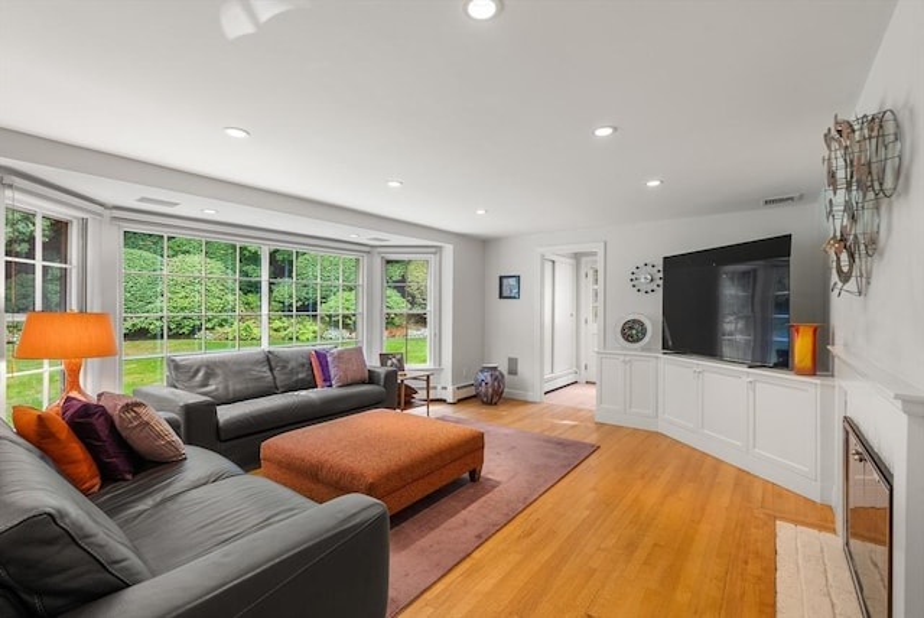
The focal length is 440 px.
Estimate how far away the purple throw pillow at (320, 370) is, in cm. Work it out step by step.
Edges: (318, 348), (323, 387)
True span ≈ 40.1 cm
Span in the image = sqrt((323 - 318)^2 + (387 - 348)^2) = 39 px
Depth = focal length * true span / span in the image = 440 * 40.1 / 39 = 452.4 cm
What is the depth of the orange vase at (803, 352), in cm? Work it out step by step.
Edges: (804, 323), (804, 375)
True span ≈ 37.3 cm
Span in the image = 375 - 323 = 52 px
Depth = focal length * true span / span in the image = 440 * 37.3 / 52 = 315.6 cm
